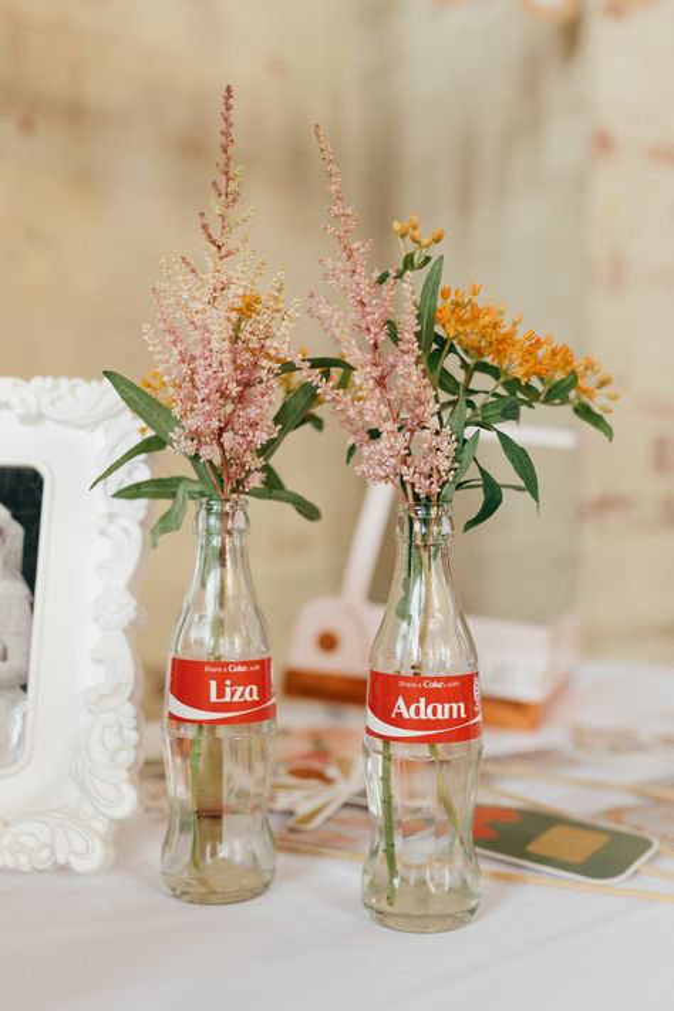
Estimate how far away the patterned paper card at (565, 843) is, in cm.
79.1
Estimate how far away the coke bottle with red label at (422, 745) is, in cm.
64.9
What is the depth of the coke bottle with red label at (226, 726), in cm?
68.6
